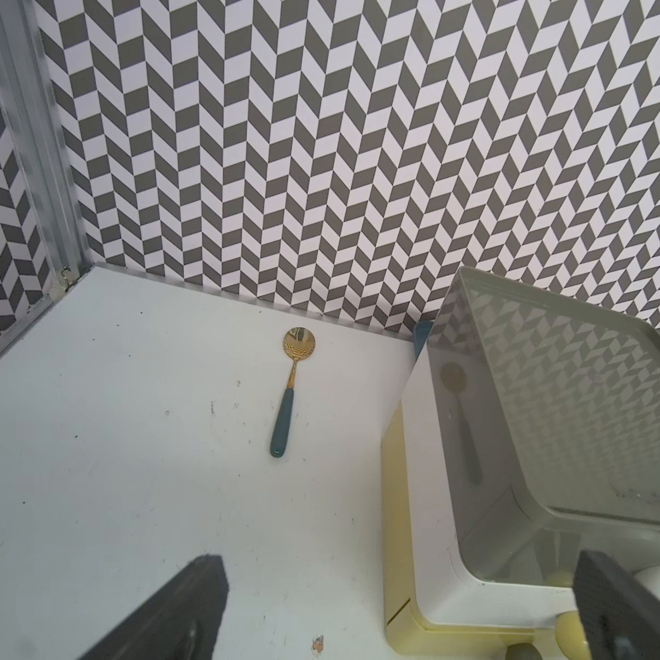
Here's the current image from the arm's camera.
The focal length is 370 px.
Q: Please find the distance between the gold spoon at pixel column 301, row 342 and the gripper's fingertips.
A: About 41.4 cm.
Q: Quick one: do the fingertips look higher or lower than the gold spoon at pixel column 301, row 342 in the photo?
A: Lower.
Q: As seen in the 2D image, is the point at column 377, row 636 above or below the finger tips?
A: Below.
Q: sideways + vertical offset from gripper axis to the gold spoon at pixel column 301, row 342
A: 10.7 cm to the left and 12.3 cm down.
